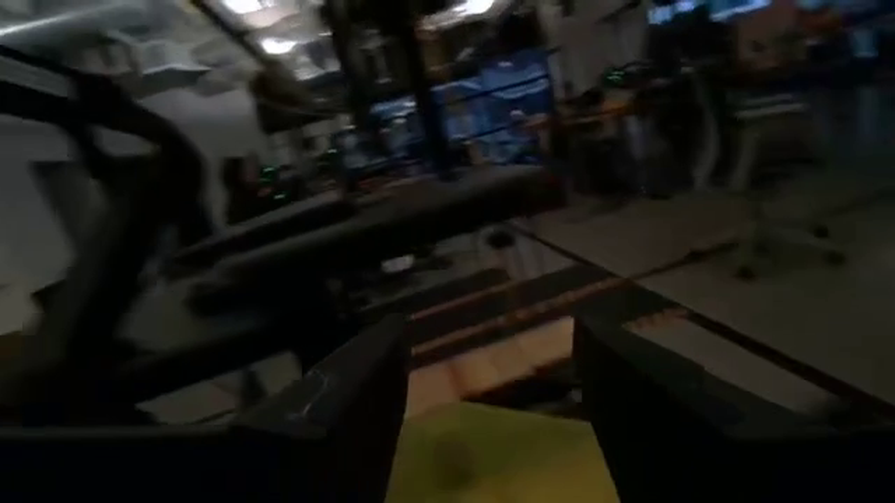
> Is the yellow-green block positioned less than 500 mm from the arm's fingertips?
Yes
